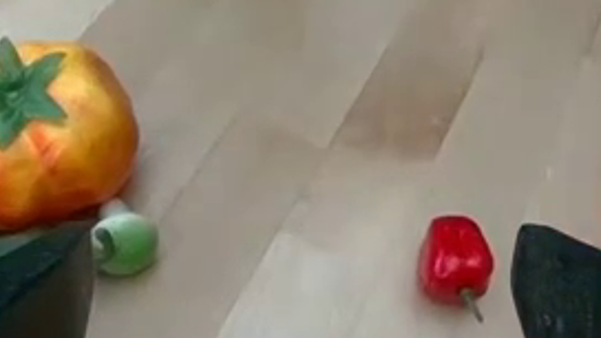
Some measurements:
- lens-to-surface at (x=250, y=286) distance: 30.5 centimetres
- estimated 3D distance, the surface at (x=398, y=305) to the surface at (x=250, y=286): 6.3 centimetres
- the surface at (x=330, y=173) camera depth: 33.7 centimetres
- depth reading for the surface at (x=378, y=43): 38.1 centimetres
